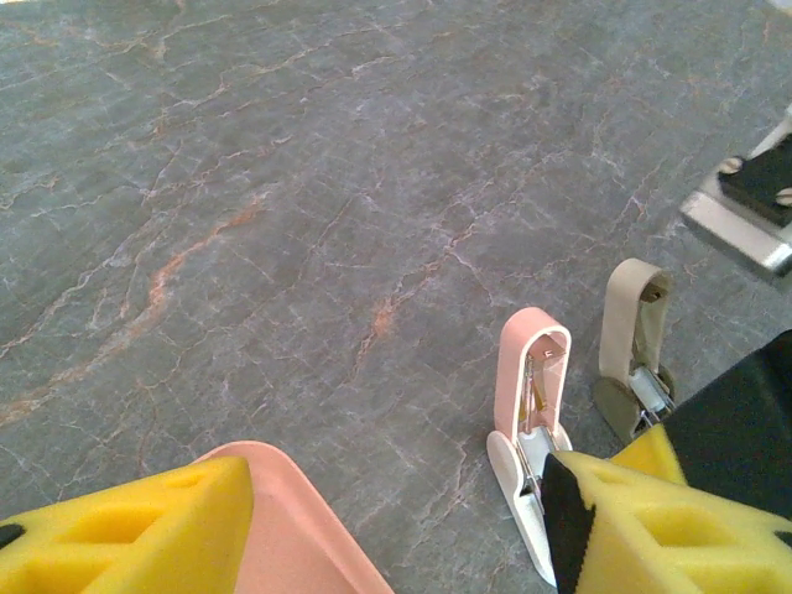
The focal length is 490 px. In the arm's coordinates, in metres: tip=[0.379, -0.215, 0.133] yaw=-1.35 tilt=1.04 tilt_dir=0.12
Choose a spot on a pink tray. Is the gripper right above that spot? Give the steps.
Pink tray: pixel (301, 550)
Where the gripper would land: (360, 534)
Gap right in the image ≈ -0.020 m
Gap up in the image ≈ -0.001 m
Image right, in the arm's axes = (cos(yaw), sin(yaw)) = (cos(-1.35), sin(-1.35)) = (0.219, -0.976)
Image up, in the arm's axes = (-sin(yaw), cos(yaw)) = (0.976, 0.219)
Move = gap right × image right + gap up × image up = -0.020 × (0.219, -0.976) + (-0.001) × (0.976, 0.219) = (-0.005, 0.019) m
Target = tip + move = (0.379, -0.215) + (-0.005, 0.019) = (0.374, -0.196) m
Distance to move = √((-0.005)² + 0.019²) = 0.01965 m
Lined up (within 0.02 m)? 0.01965 < 0.02, so yes
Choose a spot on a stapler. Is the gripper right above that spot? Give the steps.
Stapler: pixel (529, 432)
Where the gripper would land: (360, 534)
Gap right in the image ≈ 0.071 m
Gap up in the image ≈ 0.043 m
Image right, in the arm's axes = (cos(yaw), sin(yaw)) = (cos(-1.35), sin(-1.35)) = (0.219, -0.976)
Image up, in the arm's axes = (-sin(yaw), cos(yaw)) = (0.976, 0.219)
Move = gap right × image right + gap up × image up = 0.071 × (0.219, -0.976) + 0.043 × (0.976, 0.219) = (0.058, -0.060) m
Target = tip + move = (0.379, -0.215) + (0.058, -0.060) = (0.437, -0.275) m
Distance to move = √(0.058² + (-0.060)²) = 0.083 m
Lined up (within 0.02 m)? 0.083 ≥ 0.02, so no
